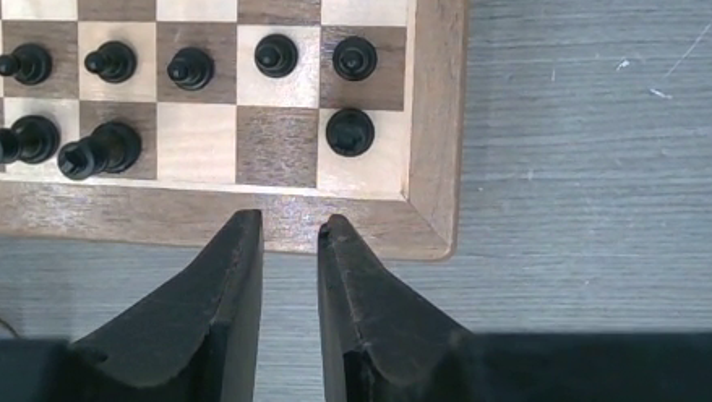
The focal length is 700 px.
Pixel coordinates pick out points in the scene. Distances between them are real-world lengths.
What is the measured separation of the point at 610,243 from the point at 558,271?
0.89 inches

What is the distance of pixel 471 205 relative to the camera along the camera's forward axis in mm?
284

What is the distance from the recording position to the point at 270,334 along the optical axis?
299 mm

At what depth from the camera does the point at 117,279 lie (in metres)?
0.297

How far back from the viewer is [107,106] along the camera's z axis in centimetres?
25.7

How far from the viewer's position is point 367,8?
0.246 meters

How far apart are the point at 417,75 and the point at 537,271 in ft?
0.315

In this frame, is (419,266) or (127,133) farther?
(419,266)

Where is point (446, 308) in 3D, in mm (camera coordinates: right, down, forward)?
(36, 43, 293)

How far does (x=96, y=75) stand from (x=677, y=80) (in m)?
0.220

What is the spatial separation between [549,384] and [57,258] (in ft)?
0.975

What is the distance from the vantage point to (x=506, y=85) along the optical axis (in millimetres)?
275

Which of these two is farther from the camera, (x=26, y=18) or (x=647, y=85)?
(x=647, y=85)

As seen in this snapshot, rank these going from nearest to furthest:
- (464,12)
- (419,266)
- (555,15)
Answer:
(464,12) → (555,15) → (419,266)

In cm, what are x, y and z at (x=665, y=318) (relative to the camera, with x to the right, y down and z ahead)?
(12.1, 4.6, 29.0)

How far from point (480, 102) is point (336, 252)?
0.574 ft

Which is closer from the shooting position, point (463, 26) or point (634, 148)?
point (463, 26)

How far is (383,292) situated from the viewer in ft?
0.324

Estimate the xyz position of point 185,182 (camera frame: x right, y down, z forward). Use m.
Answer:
(-0.065, -0.007, 0.262)

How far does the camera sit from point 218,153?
0.259 m

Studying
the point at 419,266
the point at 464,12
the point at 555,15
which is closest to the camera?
the point at 464,12

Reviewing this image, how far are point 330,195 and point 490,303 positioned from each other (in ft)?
0.273

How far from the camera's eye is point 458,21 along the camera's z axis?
0.246 m
